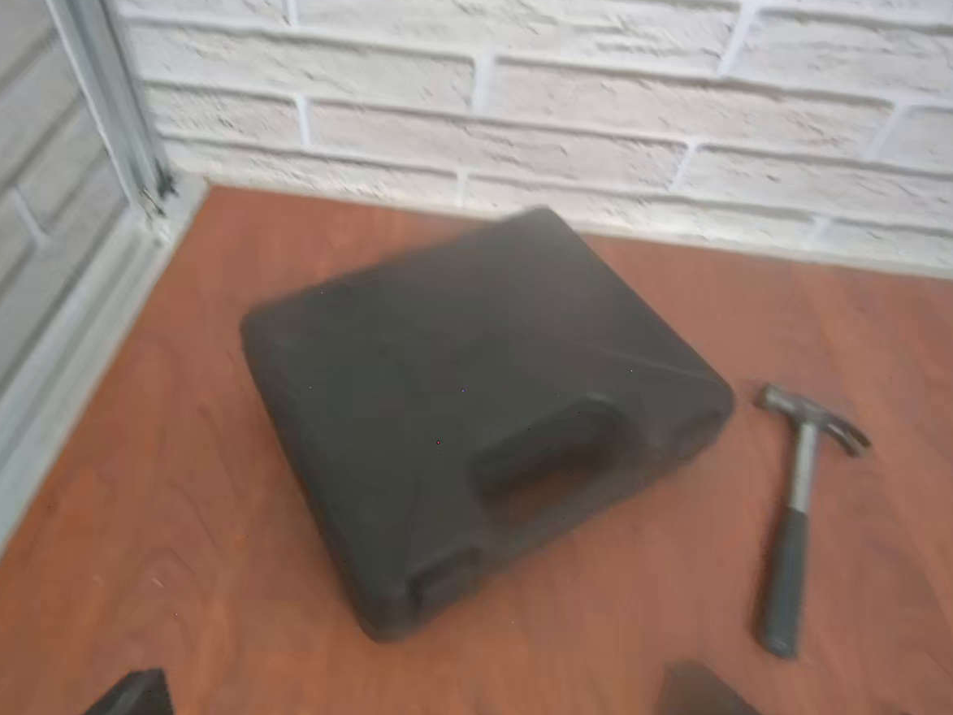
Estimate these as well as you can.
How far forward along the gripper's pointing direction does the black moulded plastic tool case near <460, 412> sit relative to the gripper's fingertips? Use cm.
18.3 centimeters
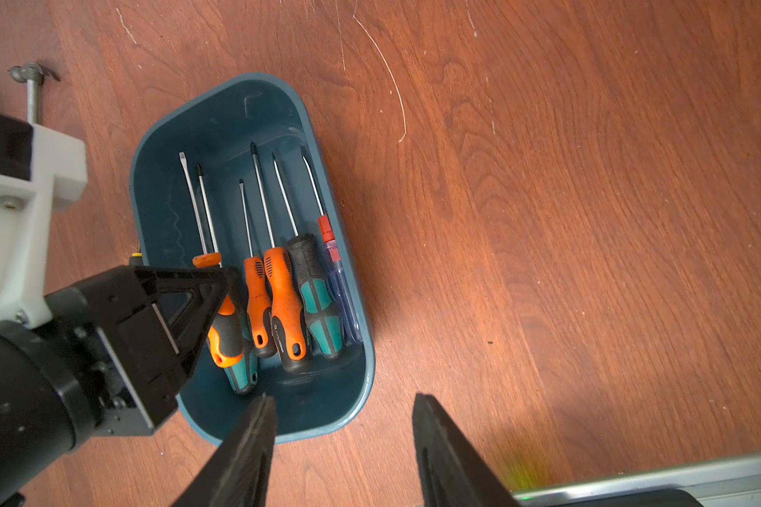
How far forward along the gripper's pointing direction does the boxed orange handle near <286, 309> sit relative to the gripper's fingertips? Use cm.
13.4 centimeters
